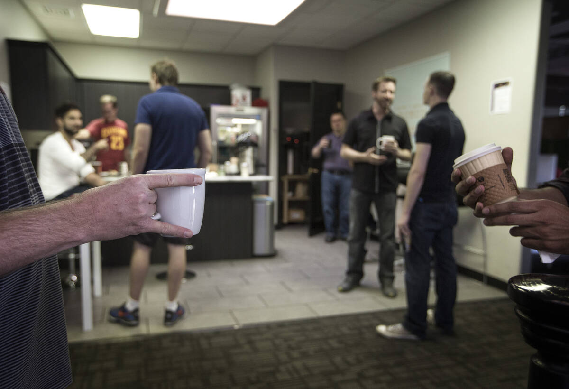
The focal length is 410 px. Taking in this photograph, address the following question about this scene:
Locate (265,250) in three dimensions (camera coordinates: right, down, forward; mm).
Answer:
(-215, 623, 4637)

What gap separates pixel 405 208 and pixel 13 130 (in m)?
2.16

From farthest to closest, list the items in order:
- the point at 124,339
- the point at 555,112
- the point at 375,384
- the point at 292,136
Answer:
1. the point at 555,112
2. the point at 292,136
3. the point at 124,339
4. the point at 375,384

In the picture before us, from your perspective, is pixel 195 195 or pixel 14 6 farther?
pixel 14 6

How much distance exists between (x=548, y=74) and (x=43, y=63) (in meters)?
9.45

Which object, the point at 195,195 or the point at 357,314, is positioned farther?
the point at 357,314

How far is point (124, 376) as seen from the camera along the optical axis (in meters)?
2.13

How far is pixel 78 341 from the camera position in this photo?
2514mm

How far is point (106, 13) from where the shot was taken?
5008mm

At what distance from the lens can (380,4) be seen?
443cm

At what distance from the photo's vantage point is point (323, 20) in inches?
203

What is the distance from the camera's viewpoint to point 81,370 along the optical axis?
85.7 inches

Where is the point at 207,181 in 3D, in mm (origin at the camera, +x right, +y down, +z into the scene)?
(-778, -132, 4184)

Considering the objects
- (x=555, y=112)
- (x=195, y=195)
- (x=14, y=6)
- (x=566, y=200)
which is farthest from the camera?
(x=555, y=112)

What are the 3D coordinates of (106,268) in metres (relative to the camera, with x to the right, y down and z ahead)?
(-1.76, 0.73, 4.11)

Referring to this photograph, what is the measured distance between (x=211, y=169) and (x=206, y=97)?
3.20 m

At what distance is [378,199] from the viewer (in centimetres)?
340

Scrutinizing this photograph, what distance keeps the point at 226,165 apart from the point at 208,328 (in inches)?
81.5

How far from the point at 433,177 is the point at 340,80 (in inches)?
186

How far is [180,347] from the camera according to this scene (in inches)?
97.4

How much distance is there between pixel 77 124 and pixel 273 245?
93.3 inches

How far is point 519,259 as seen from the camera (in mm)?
3488

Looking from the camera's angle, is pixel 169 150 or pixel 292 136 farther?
pixel 292 136
